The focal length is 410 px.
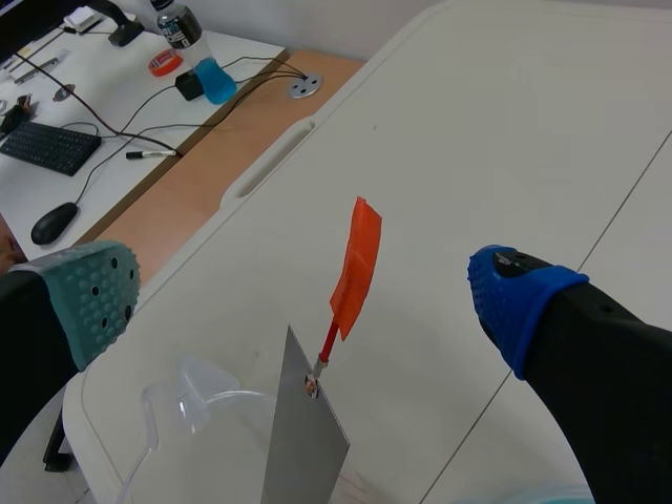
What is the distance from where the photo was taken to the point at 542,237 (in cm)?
25.8

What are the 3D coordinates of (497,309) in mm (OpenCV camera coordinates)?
(39, 15, 102)

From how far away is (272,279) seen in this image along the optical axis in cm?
30.9

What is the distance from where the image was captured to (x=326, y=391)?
0.25 meters

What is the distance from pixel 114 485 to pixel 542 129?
0.39 meters

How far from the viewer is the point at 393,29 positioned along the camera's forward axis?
69.8 centimetres

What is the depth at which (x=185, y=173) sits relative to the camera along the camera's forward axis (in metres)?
0.80

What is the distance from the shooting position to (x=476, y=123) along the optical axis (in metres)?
0.33

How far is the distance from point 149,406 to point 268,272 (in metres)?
0.12

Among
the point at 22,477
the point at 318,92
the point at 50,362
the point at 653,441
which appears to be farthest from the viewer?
the point at 22,477

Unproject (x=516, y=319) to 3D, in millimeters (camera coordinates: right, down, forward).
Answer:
(40, 16, 95)

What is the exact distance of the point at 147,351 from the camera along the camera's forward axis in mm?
309

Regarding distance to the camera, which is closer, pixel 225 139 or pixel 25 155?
pixel 225 139

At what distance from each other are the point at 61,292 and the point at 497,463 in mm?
204

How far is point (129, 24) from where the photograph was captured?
1.28 metres

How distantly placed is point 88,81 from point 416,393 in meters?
1.37

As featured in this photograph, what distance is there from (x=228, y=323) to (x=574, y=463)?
22.7cm

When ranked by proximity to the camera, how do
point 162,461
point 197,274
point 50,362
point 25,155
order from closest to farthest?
1. point 50,362
2. point 162,461
3. point 197,274
4. point 25,155

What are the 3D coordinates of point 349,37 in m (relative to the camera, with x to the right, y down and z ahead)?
(0.014, -0.409, 0.787)

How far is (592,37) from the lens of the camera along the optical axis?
33.5 centimetres

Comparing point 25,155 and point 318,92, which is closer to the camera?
point 318,92

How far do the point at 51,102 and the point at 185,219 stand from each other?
84.0 cm

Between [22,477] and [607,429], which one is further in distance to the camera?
[22,477]
